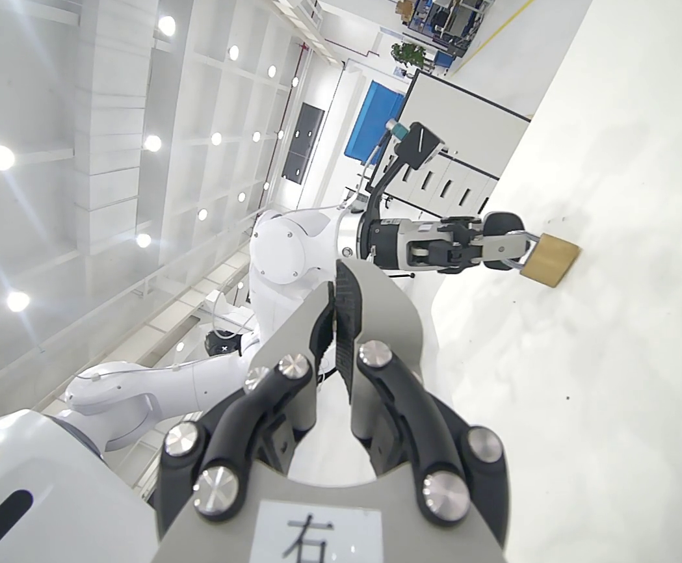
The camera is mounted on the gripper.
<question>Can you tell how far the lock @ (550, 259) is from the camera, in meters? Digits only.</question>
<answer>0.297</answer>
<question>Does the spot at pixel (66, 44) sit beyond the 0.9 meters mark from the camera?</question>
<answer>Yes</answer>
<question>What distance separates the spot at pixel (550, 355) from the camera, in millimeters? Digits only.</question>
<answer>277</answer>
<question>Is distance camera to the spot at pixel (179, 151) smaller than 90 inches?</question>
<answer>No</answer>
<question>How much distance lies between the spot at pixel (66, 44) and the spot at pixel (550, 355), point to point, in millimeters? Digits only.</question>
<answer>3977</answer>
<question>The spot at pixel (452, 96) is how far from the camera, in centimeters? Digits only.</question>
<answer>171.0</answer>
